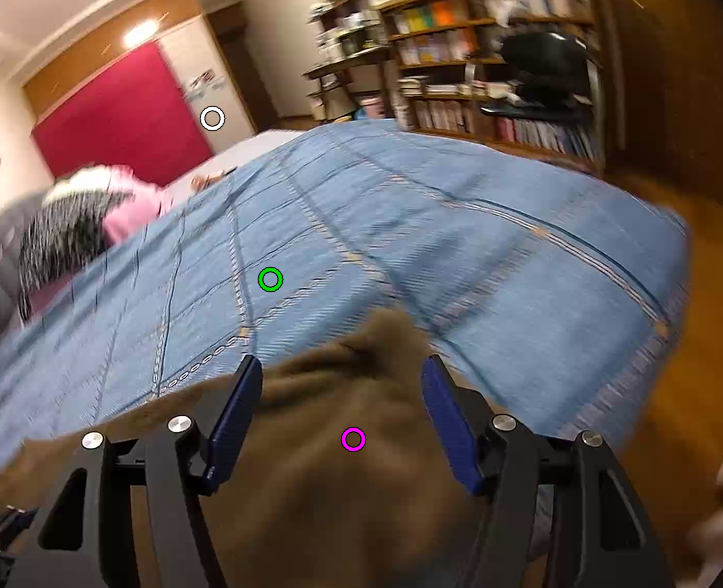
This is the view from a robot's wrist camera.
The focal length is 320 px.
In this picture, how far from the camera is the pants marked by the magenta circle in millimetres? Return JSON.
{"result_mm": 171}
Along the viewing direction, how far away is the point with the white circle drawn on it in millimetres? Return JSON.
{"result_mm": 3133}
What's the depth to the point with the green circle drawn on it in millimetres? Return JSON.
{"result_mm": 364}
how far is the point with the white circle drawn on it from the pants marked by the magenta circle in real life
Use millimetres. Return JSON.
{"result_mm": 4133}
